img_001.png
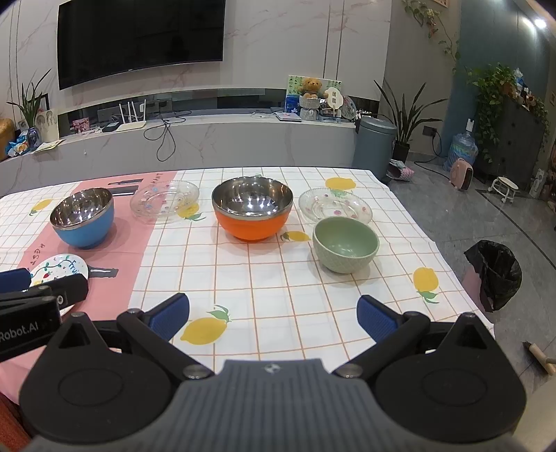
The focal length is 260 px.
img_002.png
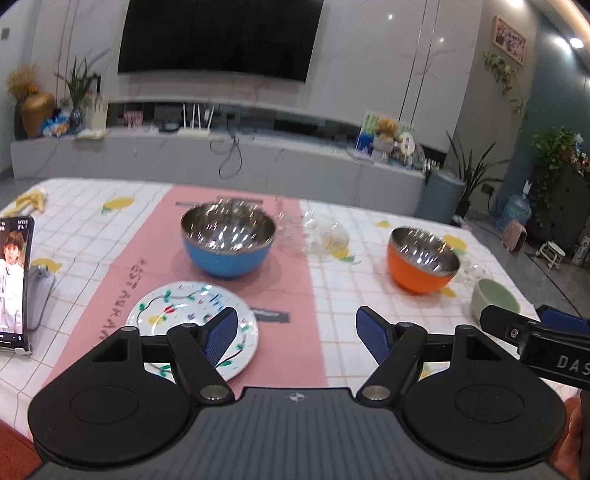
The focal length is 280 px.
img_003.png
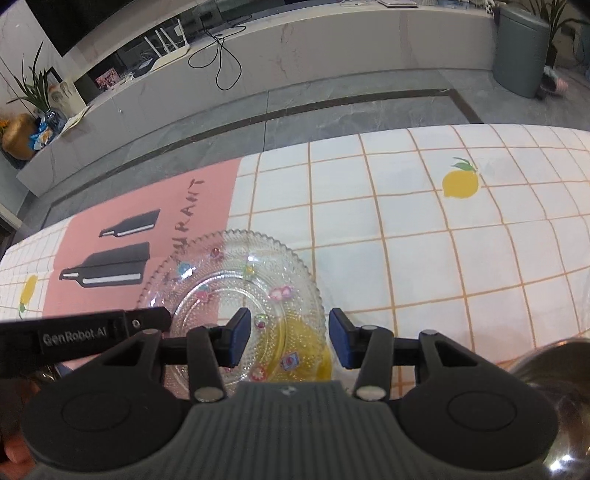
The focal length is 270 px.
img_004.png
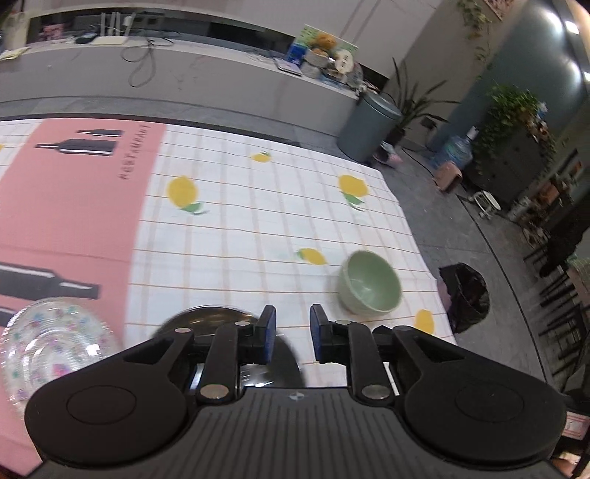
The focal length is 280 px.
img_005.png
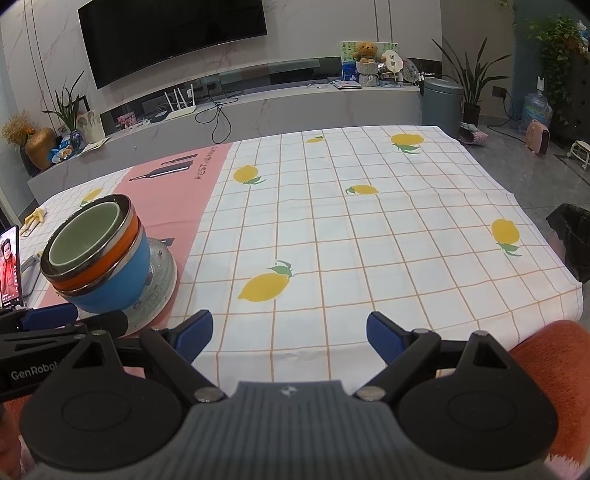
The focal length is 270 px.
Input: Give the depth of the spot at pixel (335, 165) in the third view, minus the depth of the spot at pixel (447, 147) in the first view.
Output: -179.7 centimetres
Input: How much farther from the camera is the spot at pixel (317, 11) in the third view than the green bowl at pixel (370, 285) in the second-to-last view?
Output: 42.7 centimetres
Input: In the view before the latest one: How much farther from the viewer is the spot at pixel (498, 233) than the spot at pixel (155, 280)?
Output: 189.3 centimetres
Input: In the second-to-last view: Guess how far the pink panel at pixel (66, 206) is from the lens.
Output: 28.3 centimetres
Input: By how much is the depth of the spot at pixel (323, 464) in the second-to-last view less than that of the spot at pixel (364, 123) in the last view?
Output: 148.2 centimetres
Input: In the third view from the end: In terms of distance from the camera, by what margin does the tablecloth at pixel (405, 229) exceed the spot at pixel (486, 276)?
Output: 3.2 centimetres
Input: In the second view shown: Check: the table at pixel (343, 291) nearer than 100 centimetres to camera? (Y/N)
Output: Y
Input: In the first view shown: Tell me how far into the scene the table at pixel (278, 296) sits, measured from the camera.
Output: 34.0 centimetres
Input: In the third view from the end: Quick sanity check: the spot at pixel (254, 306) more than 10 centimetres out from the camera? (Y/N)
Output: Y
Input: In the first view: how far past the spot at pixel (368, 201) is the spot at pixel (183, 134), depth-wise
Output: 89.3 centimetres
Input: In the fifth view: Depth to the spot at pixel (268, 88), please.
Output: 160.6 centimetres
